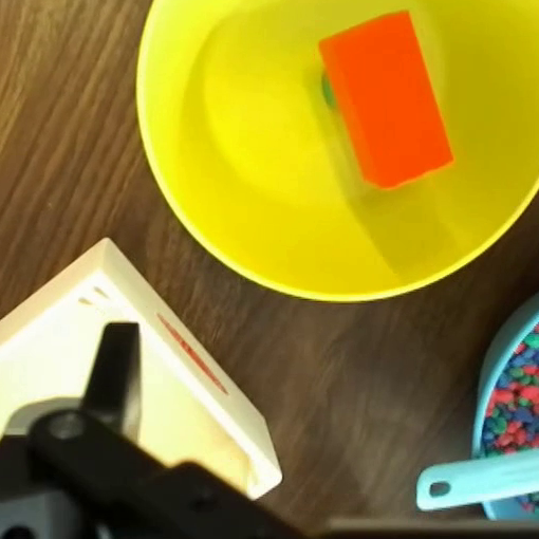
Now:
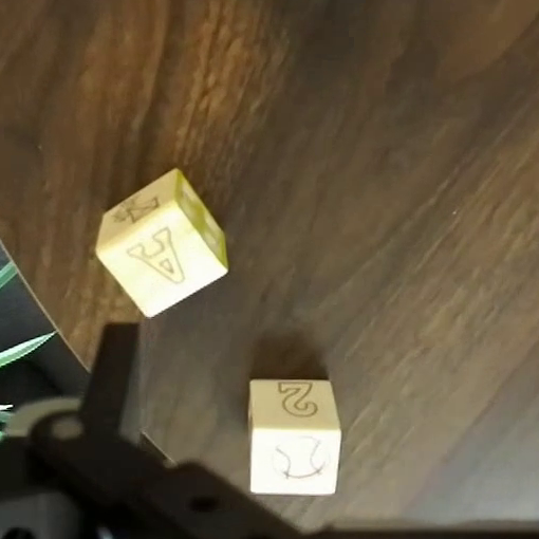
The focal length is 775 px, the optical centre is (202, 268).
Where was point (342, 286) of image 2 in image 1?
out of view
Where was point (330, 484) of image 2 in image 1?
out of view
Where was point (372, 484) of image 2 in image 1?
out of view
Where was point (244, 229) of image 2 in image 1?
out of view
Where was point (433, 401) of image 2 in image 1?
out of view
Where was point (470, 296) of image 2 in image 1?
out of view
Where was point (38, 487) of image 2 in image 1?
on the gripper
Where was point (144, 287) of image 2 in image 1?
out of view
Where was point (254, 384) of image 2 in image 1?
out of view
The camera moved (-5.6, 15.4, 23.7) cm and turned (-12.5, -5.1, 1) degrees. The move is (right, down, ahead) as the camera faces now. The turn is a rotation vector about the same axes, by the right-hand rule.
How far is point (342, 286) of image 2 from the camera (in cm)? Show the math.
Same point in image 1: out of view, so can't triangulate
Estimated depth ≈ 27.5 cm
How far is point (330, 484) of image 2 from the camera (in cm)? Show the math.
Same point in image 1: out of view, so can't triangulate
Estimated depth ≈ 27.8 cm
